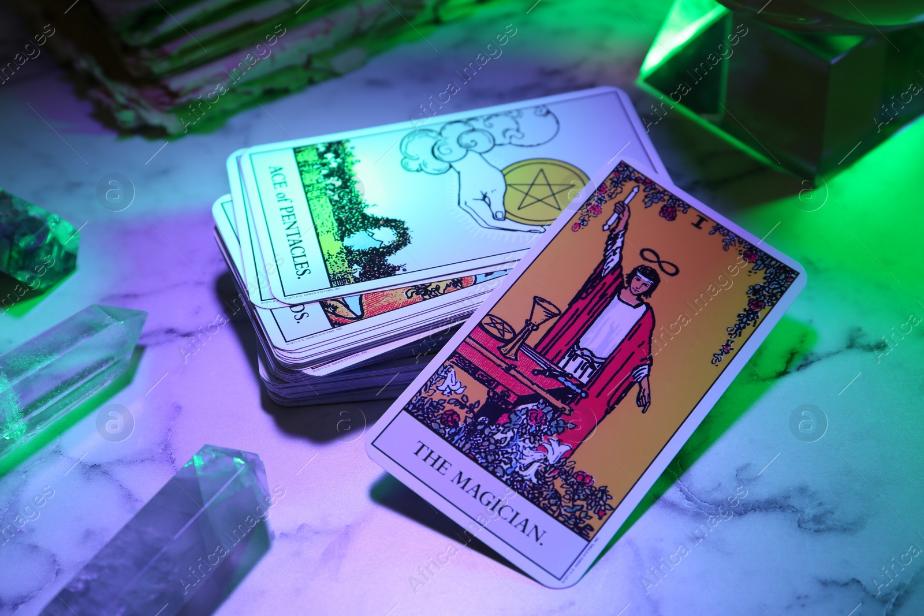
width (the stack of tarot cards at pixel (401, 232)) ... 3 inches
